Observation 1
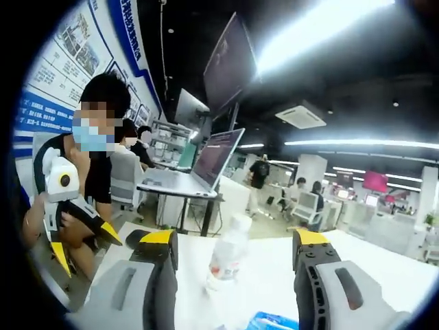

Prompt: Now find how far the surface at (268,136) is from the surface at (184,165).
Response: About 4.42 metres apart.

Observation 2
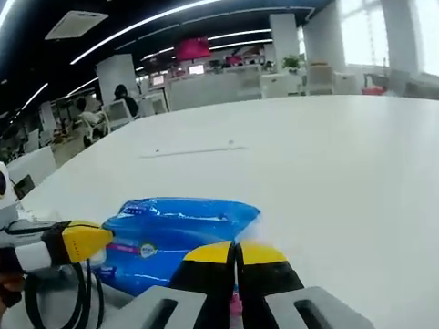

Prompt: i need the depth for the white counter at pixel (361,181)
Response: Around 0.23 metres.

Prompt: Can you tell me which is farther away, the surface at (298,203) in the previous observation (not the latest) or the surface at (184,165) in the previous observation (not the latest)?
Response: The farther one is the surface at (298,203) in the previous observation (not the latest).

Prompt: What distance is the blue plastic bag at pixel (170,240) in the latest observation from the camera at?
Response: Estimated at 0.14 metres.

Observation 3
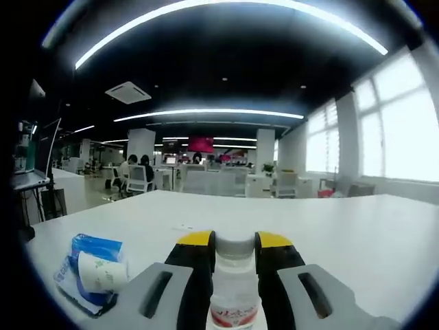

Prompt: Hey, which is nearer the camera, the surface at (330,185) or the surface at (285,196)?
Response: The surface at (330,185) is closest.

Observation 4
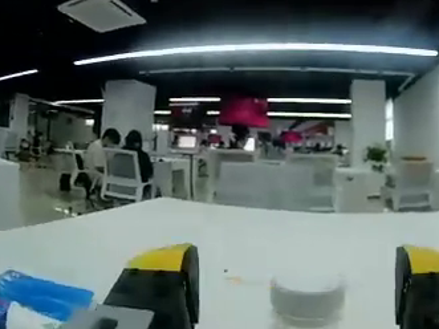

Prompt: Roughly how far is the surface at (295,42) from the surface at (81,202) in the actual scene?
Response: Approximately 4.04 metres.

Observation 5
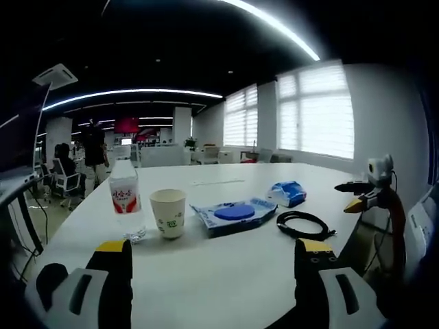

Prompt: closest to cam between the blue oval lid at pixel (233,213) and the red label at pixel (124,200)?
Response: The red label is in front.

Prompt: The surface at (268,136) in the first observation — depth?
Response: I'd say 5.25 metres.

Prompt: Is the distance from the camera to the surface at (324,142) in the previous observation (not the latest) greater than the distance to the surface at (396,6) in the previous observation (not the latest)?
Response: Yep.

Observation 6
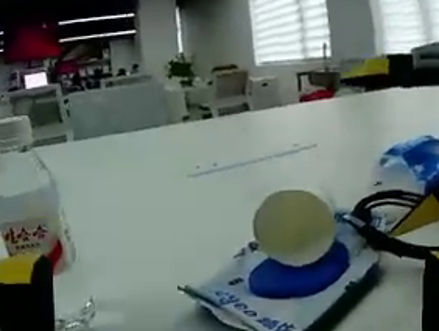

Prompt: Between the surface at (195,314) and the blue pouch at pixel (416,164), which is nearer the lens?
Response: The surface at (195,314) is closest.

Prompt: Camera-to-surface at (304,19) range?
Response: About 3.64 metres from the camera.

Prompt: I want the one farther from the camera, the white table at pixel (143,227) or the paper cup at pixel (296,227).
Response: The white table is the more distant one.

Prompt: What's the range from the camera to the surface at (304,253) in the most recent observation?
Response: Close to 0.28 metres.

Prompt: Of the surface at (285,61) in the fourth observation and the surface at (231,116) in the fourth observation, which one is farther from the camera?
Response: It would be the surface at (285,61) in the fourth observation.

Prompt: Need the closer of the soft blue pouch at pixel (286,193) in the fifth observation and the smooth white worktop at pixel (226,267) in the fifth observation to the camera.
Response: The smooth white worktop is closer.

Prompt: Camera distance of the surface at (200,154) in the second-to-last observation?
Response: About 3.61 metres from the camera.

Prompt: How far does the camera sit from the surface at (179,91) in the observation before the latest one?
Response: The depth is 3.74 metres.

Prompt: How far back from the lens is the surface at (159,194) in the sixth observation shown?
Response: The surface at (159,194) in the sixth observation shown sits about 0.55 metres away.

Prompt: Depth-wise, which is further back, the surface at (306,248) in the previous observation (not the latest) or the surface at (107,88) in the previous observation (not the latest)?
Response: Looks like the surface at (107,88) in the previous observation (not the latest).

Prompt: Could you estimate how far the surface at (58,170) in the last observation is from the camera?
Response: 0.75 metres from the camera.

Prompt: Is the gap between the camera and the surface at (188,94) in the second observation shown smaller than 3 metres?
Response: Yep.

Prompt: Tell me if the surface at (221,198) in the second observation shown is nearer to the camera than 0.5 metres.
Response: Yep.

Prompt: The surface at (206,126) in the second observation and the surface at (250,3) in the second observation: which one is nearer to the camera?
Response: The surface at (206,126) in the second observation is closer to the camera.

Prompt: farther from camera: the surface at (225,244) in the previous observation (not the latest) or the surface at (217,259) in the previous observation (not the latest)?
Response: Looks like the surface at (225,244) in the previous observation (not the latest).

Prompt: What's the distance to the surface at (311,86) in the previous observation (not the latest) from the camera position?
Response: That's 1.89 metres.

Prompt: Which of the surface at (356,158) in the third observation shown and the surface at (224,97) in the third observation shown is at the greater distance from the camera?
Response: It's the surface at (224,97) in the third observation shown.

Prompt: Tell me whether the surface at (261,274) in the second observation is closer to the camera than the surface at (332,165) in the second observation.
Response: Yep.

